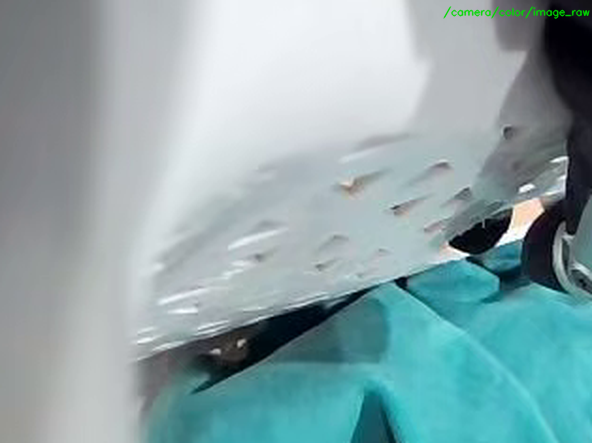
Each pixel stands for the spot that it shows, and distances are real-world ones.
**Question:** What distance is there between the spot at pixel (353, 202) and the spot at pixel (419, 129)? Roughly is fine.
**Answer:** Close to 0.02 m.

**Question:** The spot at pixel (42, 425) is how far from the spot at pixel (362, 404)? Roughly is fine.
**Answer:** My estimate is 0.06 m.

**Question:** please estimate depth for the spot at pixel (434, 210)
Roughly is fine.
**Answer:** Close to 0.09 m.

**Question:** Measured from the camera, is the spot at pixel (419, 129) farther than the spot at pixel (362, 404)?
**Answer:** No

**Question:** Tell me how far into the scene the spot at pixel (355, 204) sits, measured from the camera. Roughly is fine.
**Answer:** Roughly 0.08 m from the viewpoint.

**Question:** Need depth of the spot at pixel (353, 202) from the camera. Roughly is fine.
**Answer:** I'd say 0.08 m.

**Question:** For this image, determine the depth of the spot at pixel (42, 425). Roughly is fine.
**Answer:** Maybe 0.07 m.

